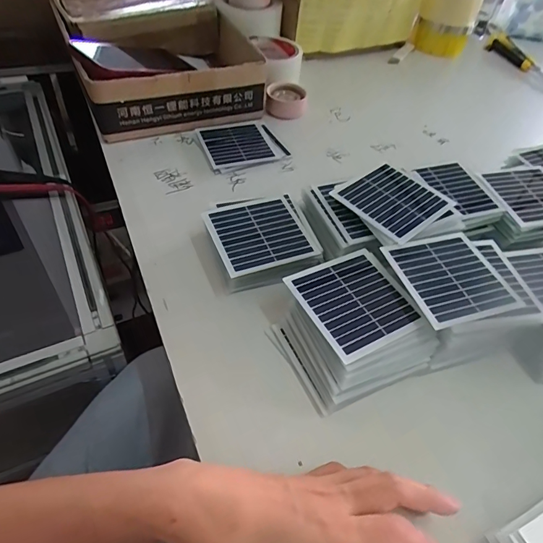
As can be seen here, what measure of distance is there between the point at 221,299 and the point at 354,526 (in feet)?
0.704

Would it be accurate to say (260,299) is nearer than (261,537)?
No

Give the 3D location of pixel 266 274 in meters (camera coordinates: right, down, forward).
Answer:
(-0.004, 0.003, 0.390)

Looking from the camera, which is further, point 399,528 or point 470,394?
point 470,394

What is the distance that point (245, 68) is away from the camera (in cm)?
55.9

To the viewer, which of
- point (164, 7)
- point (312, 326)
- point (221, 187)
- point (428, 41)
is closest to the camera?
point (312, 326)

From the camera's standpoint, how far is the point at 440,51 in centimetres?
84.2

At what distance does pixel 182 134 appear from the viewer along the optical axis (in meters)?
0.566

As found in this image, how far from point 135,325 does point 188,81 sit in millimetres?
563

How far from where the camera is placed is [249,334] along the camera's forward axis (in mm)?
368

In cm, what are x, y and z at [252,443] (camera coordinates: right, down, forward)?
(-1.4, 12.5, 30.7)

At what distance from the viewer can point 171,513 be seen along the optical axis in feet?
0.726

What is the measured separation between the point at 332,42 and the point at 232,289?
587 mm

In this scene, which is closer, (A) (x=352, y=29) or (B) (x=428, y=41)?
(A) (x=352, y=29)

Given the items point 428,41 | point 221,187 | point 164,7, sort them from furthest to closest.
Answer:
1. point 428,41
2. point 164,7
3. point 221,187

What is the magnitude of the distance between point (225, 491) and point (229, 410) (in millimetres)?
91

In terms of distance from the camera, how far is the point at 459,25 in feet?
2.684

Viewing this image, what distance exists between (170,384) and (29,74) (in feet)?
2.336

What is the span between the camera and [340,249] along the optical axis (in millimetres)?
393

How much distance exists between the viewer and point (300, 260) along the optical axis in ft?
1.285

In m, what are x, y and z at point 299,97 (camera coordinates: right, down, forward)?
(0.041, -0.257, 0.622)

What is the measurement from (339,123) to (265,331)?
39.2 centimetres

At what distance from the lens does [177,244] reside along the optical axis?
0.429 metres
